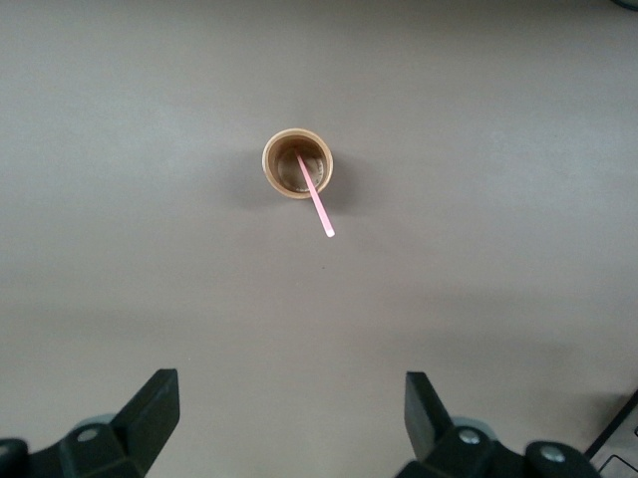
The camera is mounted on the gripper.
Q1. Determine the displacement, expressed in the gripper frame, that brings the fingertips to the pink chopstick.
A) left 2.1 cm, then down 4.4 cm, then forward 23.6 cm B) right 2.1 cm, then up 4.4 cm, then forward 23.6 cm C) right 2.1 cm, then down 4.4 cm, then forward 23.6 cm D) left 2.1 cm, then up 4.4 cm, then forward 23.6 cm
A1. B) right 2.1 cm, then up 4.4 cm, then forward 23.6 cm

